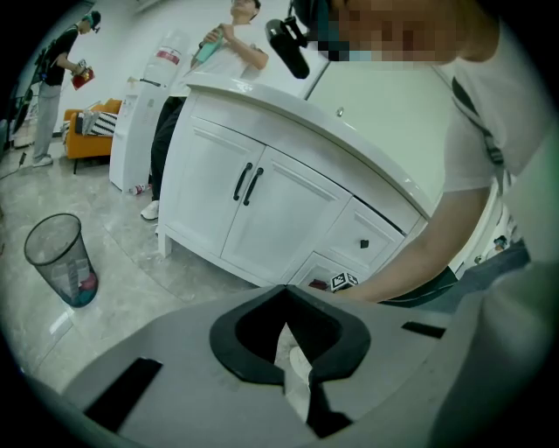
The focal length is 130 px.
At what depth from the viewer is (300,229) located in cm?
42.1

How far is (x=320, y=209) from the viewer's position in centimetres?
39.1

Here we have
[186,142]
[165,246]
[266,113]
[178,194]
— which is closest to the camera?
[266,113]

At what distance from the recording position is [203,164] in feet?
1.22

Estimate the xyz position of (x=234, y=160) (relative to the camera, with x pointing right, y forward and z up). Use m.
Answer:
(-0.142, 0.361, 0.181)

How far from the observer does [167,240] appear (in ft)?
1.70

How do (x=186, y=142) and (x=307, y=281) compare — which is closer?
(x=186, y=142)

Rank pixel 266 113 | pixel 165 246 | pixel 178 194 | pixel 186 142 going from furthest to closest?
1. pixel 165 246
2. pixel 178 194
3. pixel 186 142
4. pixel 266 113

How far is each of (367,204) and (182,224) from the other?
68.3 cm

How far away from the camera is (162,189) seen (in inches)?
16.22

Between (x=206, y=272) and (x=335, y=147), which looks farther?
(x=206, y=272)

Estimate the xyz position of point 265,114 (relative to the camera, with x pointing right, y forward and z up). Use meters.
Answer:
(-0.048, 0.305, 0.295)

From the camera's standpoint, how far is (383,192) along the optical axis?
350mm

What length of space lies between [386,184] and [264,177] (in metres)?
0.38

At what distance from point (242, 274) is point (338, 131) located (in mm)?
592

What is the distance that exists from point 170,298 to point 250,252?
420 millimetres

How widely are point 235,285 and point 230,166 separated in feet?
1.80

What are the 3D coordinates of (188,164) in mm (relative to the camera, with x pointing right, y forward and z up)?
(-319, 373, 191)

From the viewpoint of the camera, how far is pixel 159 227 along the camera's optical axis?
1.577ft

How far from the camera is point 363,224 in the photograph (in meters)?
0.40

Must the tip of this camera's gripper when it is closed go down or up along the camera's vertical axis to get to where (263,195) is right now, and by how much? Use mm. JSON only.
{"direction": "up", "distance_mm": 131}

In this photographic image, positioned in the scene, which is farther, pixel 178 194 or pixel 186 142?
pixel 178 194

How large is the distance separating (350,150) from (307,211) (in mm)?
213

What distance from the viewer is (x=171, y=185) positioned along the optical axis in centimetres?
40.5

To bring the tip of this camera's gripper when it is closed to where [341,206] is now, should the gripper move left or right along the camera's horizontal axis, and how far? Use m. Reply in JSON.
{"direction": "right", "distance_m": 0.171}

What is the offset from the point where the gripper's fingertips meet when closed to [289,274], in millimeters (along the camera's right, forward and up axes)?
(20, 386, -154)

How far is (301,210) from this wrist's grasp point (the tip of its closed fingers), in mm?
305
